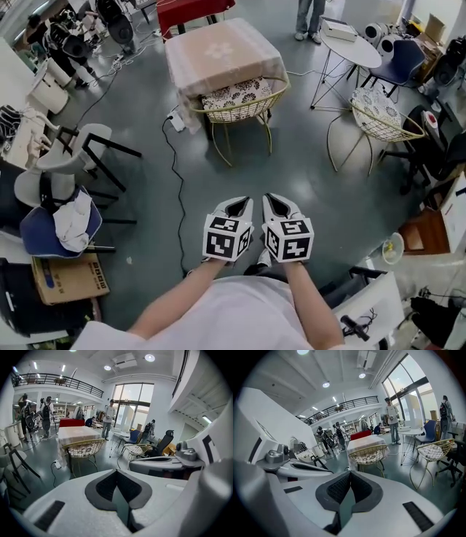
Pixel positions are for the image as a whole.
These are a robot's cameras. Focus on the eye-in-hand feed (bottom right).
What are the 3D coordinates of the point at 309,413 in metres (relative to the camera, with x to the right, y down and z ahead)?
(-4.190, -3.020, 4.410)

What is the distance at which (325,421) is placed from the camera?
15.613ft

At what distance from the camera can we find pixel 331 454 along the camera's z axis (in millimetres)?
3005

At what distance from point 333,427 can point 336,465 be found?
4.106 m

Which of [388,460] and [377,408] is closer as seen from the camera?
[388,460]

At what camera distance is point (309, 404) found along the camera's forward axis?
3753 mm

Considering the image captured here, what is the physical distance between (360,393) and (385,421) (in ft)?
11.261

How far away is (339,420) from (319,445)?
11.093 feet

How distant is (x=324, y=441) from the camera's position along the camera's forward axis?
3.267 meters

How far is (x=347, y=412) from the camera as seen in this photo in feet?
14.758

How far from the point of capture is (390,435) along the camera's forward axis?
2.995 m

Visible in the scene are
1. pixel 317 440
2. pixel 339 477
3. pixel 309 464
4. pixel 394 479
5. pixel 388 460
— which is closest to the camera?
pixel 339 477

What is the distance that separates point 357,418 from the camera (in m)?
5.552

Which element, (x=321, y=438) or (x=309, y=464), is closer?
(x=309, y=464)

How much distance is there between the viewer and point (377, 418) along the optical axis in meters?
5.088

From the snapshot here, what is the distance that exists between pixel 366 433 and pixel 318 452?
284.2cm

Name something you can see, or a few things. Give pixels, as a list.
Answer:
- chair (368, 455)

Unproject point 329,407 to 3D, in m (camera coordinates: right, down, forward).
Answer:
(-2.067, -3.539, 4.599)
